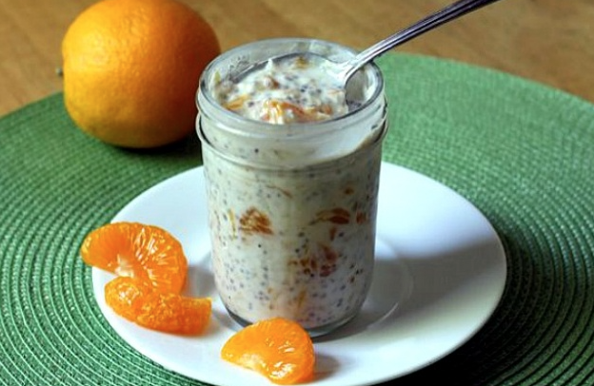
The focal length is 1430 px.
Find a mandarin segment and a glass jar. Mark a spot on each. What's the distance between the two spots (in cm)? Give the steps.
Mandarin segment: pixel (157, 307), depth ≈ 56.7 cm
Glass jar: pixel (293, 199), depth ≈ 54.5 cm
Offset across the image ≈ 6.9 cm
Depth offset = 56.7 - 54.5 = 2.2 cm
Straight-line distance = √(offset across the image² + depth offset²) = √(6.9² + 2.2²) = 7.2 cm
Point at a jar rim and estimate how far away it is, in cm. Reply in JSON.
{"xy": [292, 126], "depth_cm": 52.4}
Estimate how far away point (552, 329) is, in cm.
59.1
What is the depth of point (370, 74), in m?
0.557
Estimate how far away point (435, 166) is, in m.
0.711
